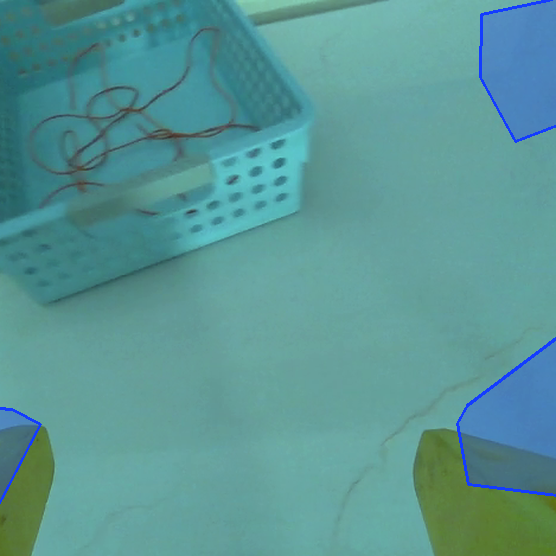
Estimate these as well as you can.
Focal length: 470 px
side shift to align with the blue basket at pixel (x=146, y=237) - 5.1 cm to the left
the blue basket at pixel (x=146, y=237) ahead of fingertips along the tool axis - 19.0 cm
